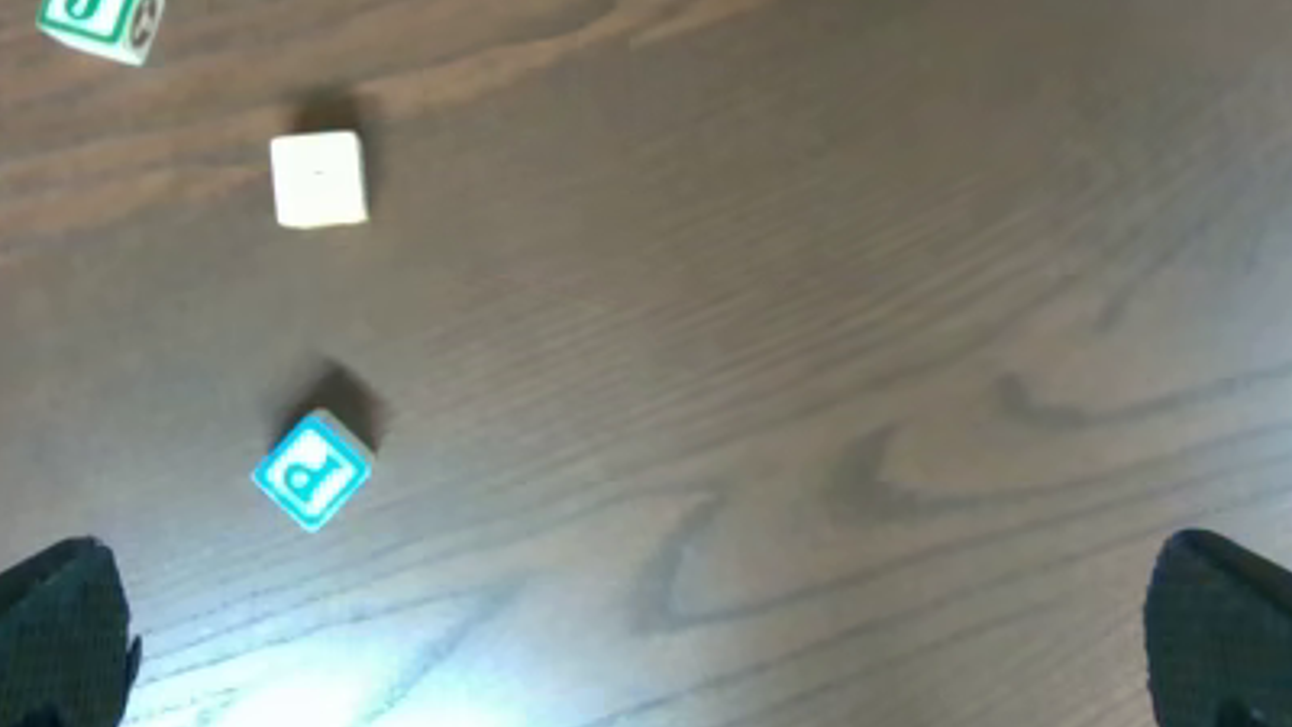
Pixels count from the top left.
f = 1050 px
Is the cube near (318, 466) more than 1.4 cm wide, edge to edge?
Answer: Yep.
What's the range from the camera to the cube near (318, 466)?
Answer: 37 cm, roughly.
